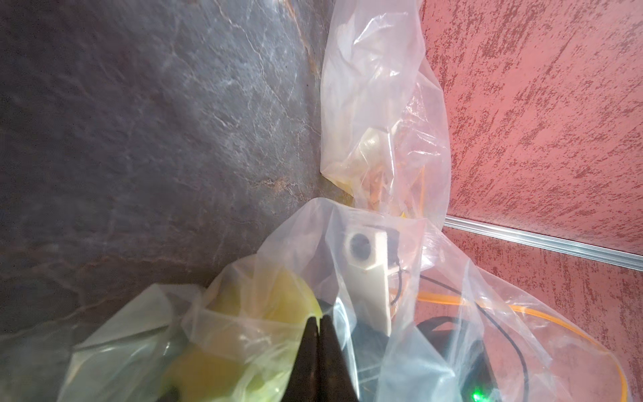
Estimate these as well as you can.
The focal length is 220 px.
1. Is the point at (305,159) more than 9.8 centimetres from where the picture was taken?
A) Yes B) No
A
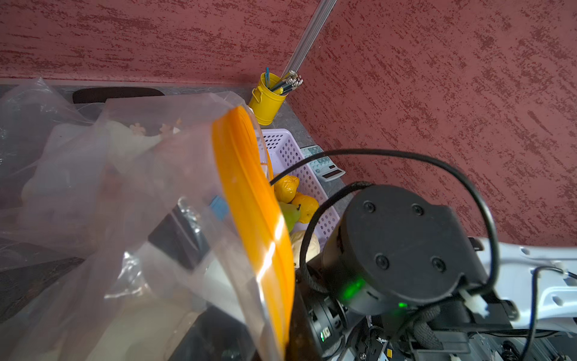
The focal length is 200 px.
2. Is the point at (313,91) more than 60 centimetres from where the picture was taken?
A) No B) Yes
B
